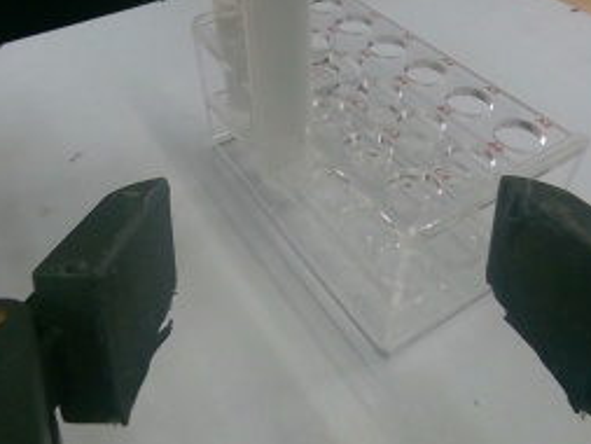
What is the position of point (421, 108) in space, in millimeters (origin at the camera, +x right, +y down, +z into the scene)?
(46, -42, 186)

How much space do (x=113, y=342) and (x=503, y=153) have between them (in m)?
0.140

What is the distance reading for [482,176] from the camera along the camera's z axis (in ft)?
0.527

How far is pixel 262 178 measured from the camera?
0.247m

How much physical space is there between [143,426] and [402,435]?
0.092 meters

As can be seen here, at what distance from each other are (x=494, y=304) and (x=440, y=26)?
0.761 ft

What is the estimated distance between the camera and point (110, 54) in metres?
0.346

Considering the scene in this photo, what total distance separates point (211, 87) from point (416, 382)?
0.168 metres

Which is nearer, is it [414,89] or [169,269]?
[169,269]

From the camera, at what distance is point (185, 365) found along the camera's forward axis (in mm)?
195

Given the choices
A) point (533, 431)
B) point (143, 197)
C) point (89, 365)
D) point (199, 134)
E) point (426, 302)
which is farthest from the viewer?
point (199, 134)

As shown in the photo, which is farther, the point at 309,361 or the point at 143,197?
the point at 309,361

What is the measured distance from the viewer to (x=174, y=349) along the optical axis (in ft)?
0.656

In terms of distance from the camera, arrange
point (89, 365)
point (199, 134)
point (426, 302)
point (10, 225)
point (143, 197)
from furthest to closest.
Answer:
point (199, 134) > point (10, 225) > point (426, 302) > point (143, 197) > point (89, 365)

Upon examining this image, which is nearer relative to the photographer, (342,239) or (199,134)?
(342,239)

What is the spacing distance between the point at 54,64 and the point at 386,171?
0.275m

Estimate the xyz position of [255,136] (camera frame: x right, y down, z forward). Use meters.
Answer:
(-0.018, -0.038, 0.225)

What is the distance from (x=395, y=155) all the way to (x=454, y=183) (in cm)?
2.2

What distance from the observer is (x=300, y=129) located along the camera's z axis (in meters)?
0.186

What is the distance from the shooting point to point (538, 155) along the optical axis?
0.545 ft

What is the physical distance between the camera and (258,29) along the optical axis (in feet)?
0.587

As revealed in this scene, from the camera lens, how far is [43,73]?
33.3 centimetres

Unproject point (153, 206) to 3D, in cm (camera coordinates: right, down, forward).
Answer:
(-2.6, -0.3, 9.3)
